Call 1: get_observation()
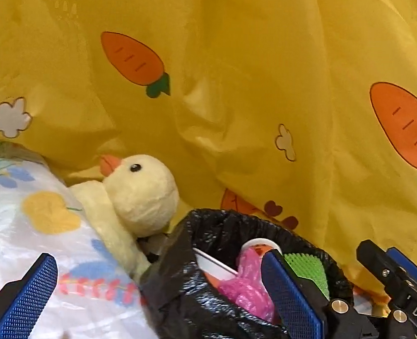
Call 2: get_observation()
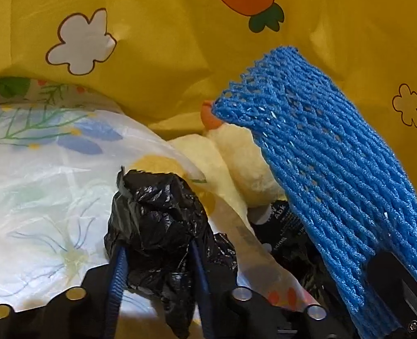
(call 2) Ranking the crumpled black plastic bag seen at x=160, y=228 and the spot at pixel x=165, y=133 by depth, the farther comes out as the spot at pixel x=165, y=133.
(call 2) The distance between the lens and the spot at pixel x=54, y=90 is 22.2 cm.
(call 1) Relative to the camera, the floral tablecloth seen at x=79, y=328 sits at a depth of 16.8 cm.
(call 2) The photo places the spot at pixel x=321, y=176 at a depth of 11.7 cm.
